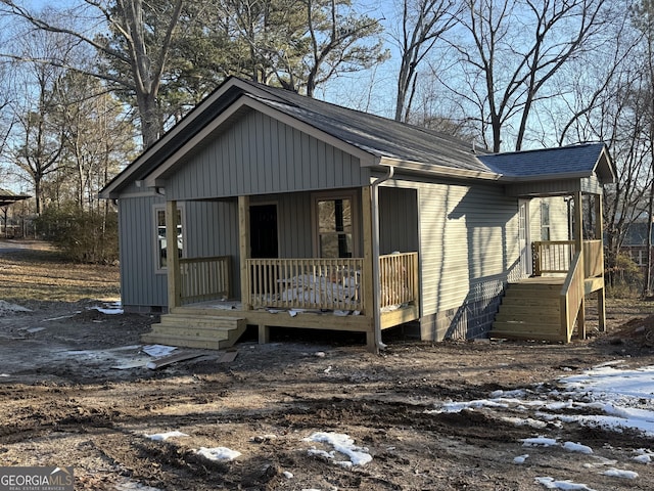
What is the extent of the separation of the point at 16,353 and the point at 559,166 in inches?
461

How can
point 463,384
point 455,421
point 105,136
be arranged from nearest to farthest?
point 455,421
point 463,384
point 105,136

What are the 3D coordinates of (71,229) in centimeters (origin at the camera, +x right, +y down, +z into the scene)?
(-1121, -69, 2612)

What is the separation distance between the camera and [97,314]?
1477cm

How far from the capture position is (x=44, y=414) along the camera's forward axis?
251 inches

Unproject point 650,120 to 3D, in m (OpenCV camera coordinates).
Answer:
(13.87, -5.37, 25.59)

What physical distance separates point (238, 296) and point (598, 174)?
30.9 ft

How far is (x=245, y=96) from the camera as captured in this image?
1033 centimetres

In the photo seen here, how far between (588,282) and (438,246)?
500 centimetres

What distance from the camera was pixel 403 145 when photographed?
11.5 metres

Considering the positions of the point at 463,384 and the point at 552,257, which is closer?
the point at 463,384

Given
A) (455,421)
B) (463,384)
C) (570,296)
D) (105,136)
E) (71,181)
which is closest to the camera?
(455,421)

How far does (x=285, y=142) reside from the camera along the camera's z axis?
10305 mm

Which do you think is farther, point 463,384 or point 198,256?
point 198,256

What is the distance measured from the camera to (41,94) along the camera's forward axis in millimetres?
34469

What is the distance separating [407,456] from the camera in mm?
4891

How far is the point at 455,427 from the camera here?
227 inches

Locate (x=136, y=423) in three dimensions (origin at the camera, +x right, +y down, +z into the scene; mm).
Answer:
(-1901, 1779, 5953)

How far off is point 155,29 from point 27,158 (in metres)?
18.0

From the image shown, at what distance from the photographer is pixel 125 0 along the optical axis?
73.8ft

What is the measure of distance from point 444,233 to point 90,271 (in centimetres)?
1775

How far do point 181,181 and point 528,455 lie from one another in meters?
8.66

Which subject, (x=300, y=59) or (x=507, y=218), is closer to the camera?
(x=507, y=218)
